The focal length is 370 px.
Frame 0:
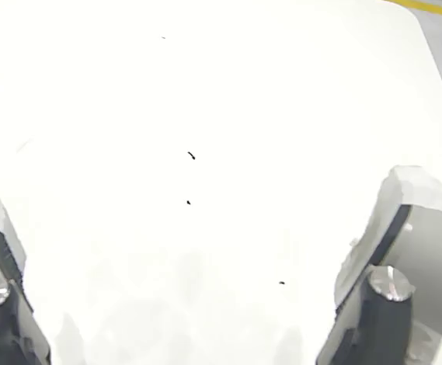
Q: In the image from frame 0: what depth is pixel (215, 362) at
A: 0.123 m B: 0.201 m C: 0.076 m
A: B
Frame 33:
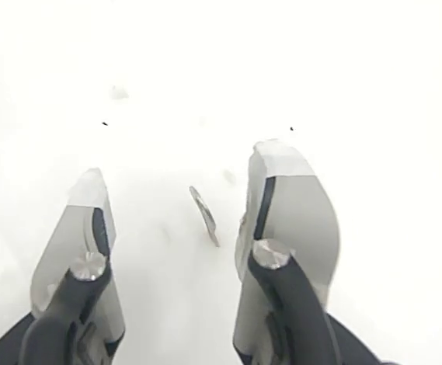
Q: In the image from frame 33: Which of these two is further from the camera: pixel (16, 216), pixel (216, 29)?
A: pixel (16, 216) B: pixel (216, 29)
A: B
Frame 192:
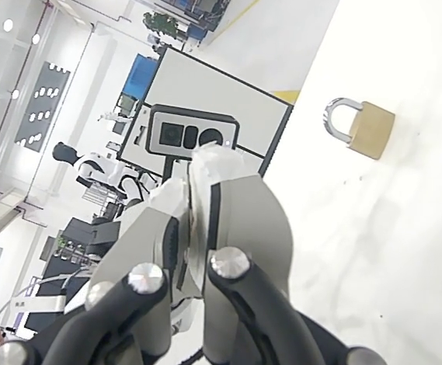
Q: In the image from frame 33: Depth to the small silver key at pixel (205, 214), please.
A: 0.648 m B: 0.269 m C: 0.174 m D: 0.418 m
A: C
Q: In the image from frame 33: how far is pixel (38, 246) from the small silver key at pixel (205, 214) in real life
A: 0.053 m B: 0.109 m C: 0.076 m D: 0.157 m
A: C
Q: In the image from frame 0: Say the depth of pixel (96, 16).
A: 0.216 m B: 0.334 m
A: B
